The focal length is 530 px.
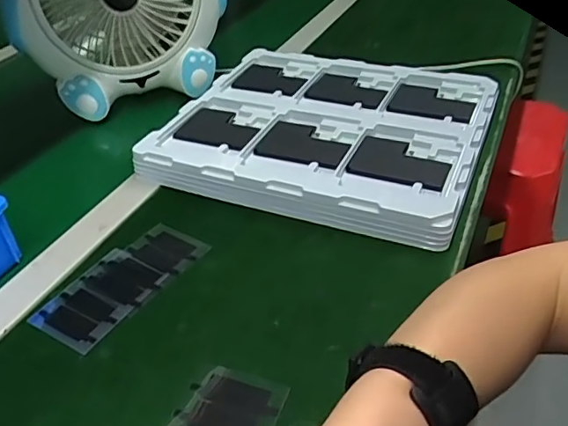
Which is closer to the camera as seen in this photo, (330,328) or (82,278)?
(330,328)

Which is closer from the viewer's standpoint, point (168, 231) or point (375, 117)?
point (168, 231)

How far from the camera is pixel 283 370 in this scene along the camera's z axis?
36.1 cm

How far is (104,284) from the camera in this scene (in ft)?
1.44

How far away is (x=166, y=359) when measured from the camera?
37.0 cm

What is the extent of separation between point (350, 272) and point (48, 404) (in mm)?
235

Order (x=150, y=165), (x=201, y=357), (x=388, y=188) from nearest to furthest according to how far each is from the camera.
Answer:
1. (x=201, y=357)
2. (x=388, y=188)
3. (x=150, y=165)

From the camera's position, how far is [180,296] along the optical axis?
1.384 feet

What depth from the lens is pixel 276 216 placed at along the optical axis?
0.50 metres

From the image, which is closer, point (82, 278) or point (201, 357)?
point (201, 357)

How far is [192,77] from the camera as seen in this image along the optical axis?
0.72m

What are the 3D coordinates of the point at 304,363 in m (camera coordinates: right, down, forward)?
(0.014, 0.103, 0.366)

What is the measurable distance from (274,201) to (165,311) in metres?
0.15

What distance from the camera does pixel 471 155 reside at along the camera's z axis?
0.52m

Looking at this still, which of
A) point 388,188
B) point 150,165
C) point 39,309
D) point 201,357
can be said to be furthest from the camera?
point 150,165

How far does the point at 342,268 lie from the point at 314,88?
12.34 inches

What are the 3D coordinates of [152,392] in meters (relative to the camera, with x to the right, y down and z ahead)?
(-0.085, 0.117, 0.347)

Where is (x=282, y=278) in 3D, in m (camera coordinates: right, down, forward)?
(-0.001, 0.053, 0.427)

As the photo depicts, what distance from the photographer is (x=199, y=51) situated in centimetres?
71.8

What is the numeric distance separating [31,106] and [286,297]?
454 mm

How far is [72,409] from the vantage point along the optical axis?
1.115ft

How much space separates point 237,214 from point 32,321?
20.2cm

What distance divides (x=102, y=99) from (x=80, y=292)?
315 millimetres
